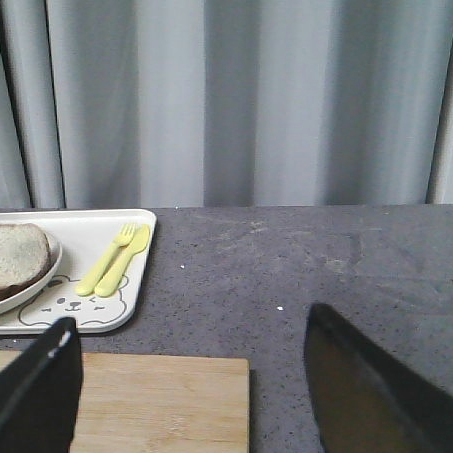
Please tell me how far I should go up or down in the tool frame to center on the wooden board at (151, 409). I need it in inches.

8.1 in down.

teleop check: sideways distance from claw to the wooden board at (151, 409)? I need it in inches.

1.3 in to the left.

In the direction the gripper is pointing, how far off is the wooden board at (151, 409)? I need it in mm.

207 mm forward.

